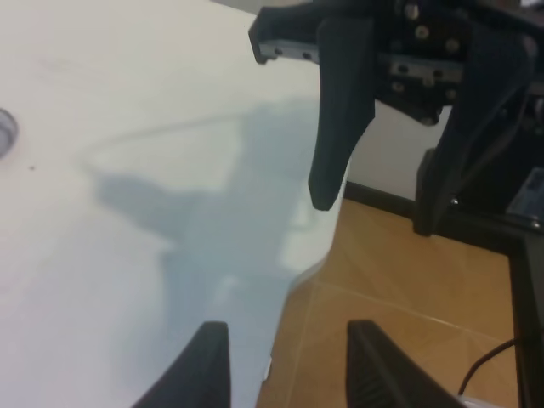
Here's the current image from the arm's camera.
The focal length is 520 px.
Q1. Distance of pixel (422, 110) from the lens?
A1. 25.7 centimetres.

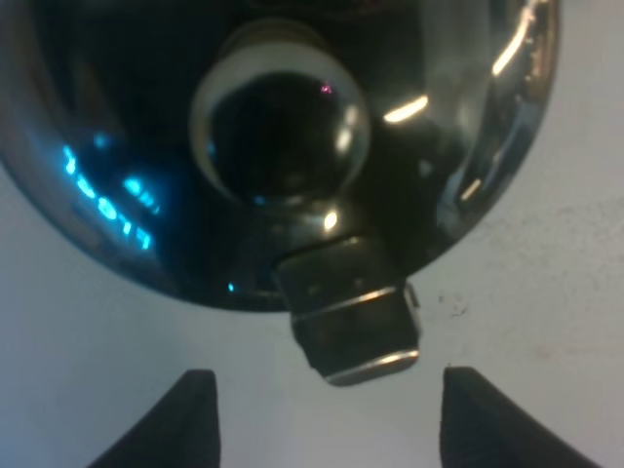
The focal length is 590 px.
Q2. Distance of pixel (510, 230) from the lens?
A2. 18.7 centimetres.

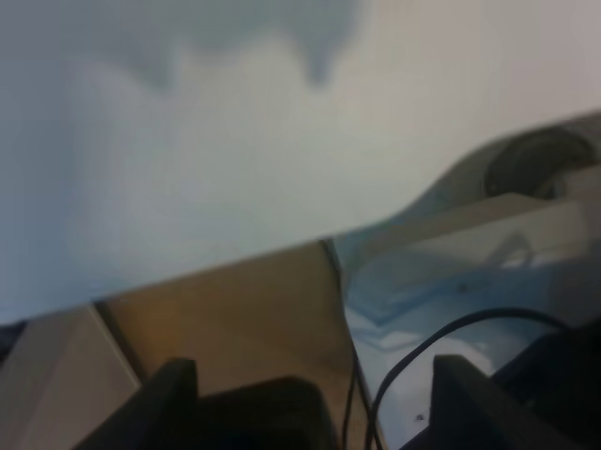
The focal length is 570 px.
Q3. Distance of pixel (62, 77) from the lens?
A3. 22.0 centimetres.

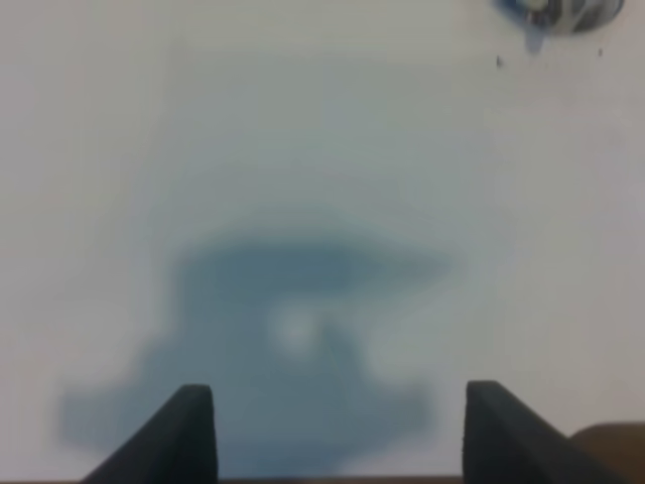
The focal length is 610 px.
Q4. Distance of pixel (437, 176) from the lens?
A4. 36.3 centimetres.

